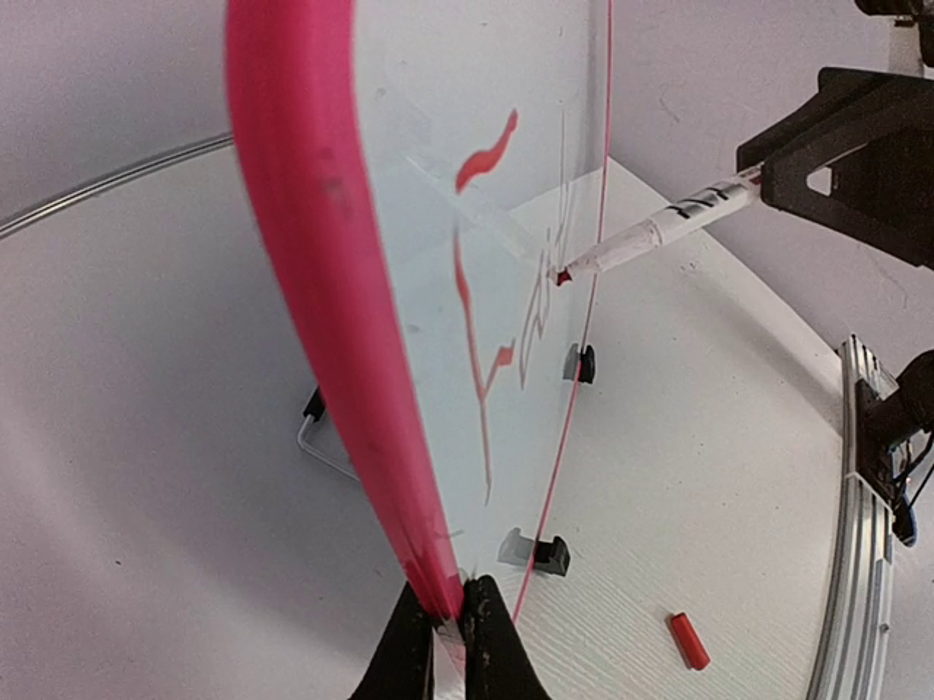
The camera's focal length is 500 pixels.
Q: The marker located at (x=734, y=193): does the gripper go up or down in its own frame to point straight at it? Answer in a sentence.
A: In the end effector's frame, the vertical direction toward the marker located at (x=734, y=193) is up.
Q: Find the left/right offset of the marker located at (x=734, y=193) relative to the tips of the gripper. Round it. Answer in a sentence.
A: The lateral offset of the marker located at (x=734, y=193) from the gripper fingertips is 3 in right.
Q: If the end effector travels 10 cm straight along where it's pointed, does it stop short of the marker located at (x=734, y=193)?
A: No
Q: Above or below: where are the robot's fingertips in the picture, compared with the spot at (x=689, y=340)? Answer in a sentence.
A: In the picture, the robot's fingertips are below the spot at (x=689, y=340).
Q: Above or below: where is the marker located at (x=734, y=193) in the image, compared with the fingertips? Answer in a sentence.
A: The marker located at (x=734, y=193) appears above the fingertips in the image.
